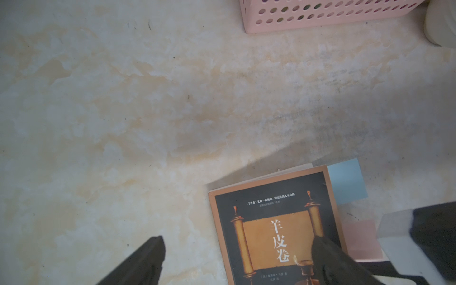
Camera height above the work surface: 8.5 inches
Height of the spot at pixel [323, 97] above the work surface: 0.0 inches
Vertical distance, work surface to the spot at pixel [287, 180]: 1.8 inches
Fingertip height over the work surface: 4.7 inches
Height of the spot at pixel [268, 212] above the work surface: 1.5 inches
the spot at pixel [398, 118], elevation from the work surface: 0.0 inches
